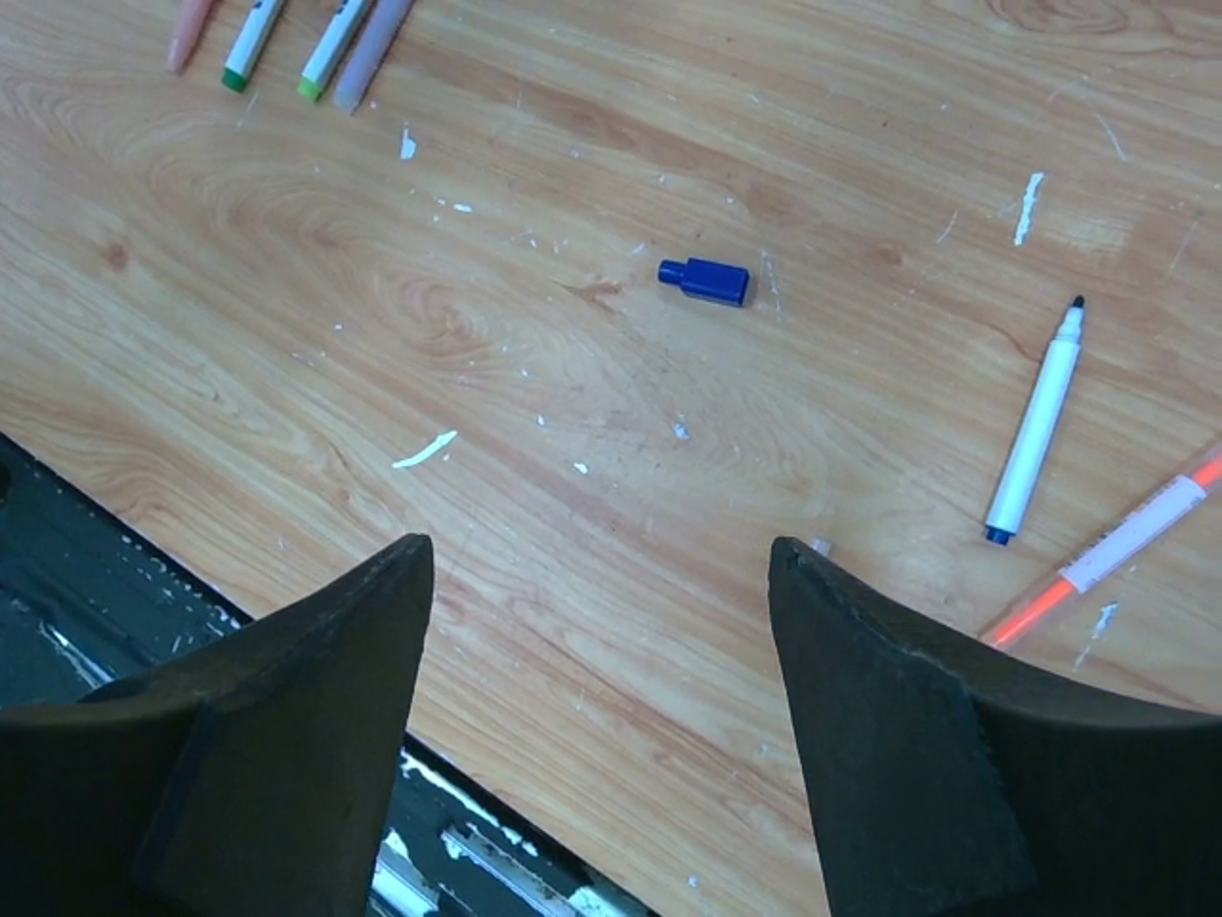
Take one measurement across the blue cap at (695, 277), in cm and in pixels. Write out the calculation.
Actual size ≈ 3.4 cm
Endpoints: (659, 269), (744, 288)
Size in the image = sqrt((744 - 659)^2 + (288 - 269)^2) = 87 px
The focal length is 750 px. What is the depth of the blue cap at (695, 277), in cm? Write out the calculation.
Distance = focal length * actual size / size in the image = 750 * 3.4 / 87 = 29.3 cm
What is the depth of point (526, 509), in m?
0.307
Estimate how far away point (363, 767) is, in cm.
10.6
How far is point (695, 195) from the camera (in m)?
0.291
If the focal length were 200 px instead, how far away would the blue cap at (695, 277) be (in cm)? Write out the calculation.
Distance = focal length * actual size / size in the image = 200 * 3.4 / 87 = 7.8 cm
